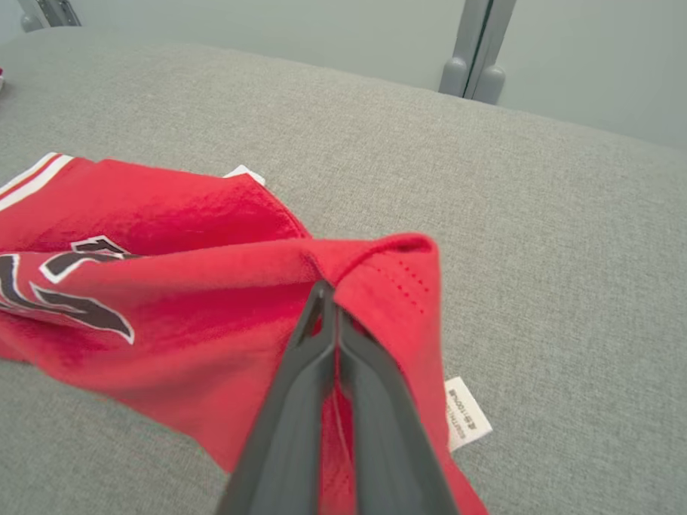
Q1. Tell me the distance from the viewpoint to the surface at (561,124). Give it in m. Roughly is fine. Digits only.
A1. 0.38

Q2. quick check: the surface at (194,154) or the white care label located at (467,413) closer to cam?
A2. white care label located at (467,413)

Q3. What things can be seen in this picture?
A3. Gripper, red garment, white label, grey surface, pale panels

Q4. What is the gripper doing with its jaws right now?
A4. It is pinching a piece of red fabric.

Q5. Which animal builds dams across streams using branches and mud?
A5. The beaver

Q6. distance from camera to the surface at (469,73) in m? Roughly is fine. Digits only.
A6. 0.68

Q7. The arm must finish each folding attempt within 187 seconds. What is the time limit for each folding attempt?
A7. 187 seconds

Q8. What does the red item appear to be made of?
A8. Soft fabric

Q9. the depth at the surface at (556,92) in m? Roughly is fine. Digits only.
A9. 0.64

